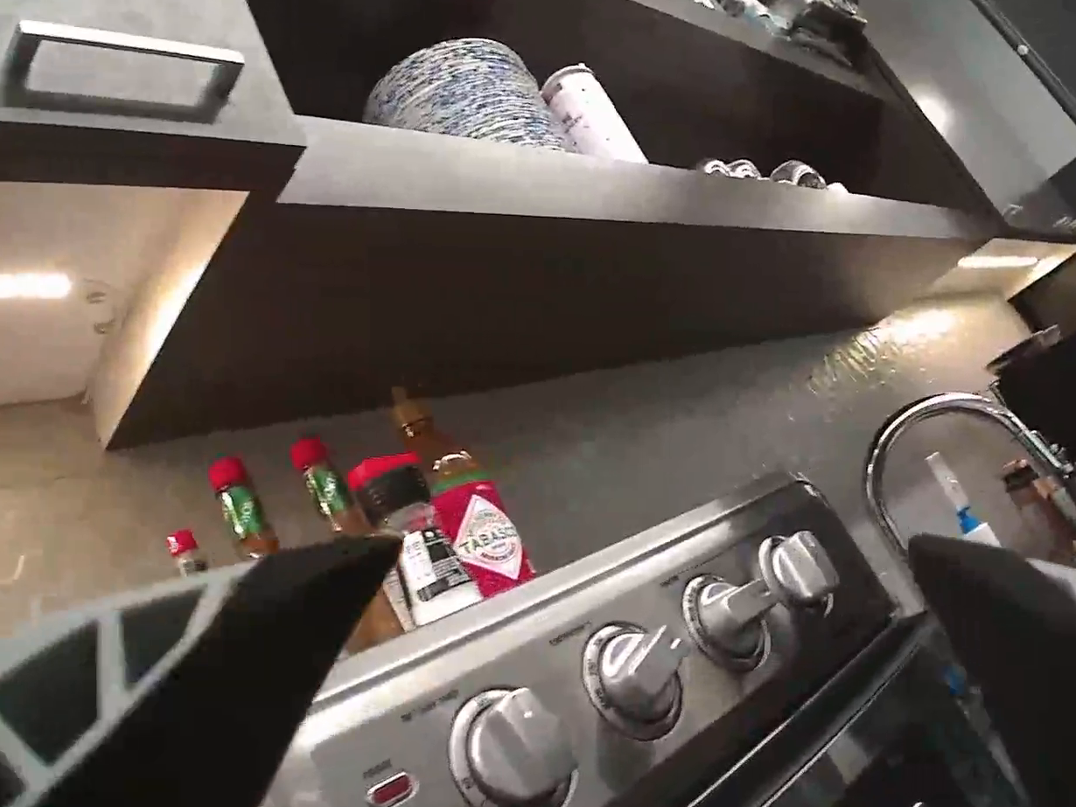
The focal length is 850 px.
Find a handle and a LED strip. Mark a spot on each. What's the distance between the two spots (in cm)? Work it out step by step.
Handle: pixel (224, 62), depth ≈ 41.5 cm
LED strip: pixel (30, 285), depth ≈ 48.5 cm
Offset in the image plane ≈ 19.8 cm
Depth offset = 48.5 - 41.5 = 7.0 cm
Distance = sqrt(offset in the image plane^2 + depth offset^2) = sqrt(19.8^2 + 7.0^2) = 21.0 cm
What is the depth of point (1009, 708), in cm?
9.1
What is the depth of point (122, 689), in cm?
6.9
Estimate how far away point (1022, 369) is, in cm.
170.3
